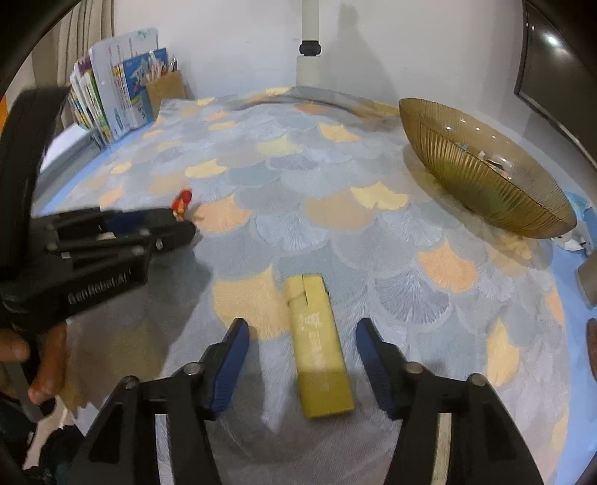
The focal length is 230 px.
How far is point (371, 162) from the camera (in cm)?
24.0
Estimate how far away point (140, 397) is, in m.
0.055
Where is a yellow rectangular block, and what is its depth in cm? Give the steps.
Location: (317, 347)
Edges: (293, 350), (340, 340)
Span in the image = √((340 − 293)² + (350 − 340)²) = 48 px
Real span ≈ 2.5 cm
Distance = focal length × real span / span in the image = 230 × 2.5 / 48 = 12.0 cm
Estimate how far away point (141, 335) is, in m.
0.120
